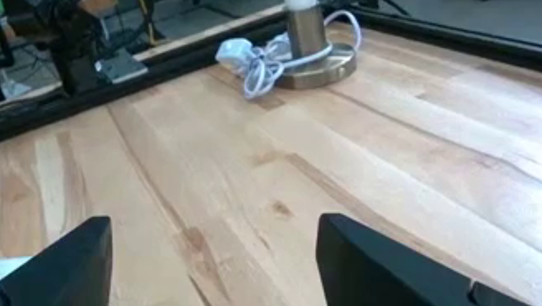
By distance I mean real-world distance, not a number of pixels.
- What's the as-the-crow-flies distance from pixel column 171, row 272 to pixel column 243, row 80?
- About 0.344 m
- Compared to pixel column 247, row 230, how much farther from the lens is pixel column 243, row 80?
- About 0.272 m
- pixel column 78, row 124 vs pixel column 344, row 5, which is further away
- Pixel column 344, row 5
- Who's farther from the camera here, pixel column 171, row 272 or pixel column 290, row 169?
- Pixel column 290, row 169
